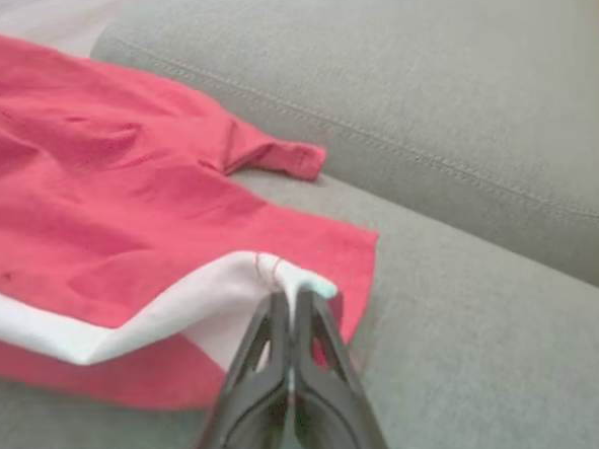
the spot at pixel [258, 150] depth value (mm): 294
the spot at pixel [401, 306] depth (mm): 222
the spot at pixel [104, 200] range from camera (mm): 218
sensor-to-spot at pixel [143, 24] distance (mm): 496
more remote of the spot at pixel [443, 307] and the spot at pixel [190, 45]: spot at pixel [190, 45]
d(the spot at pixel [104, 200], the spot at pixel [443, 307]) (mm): 159
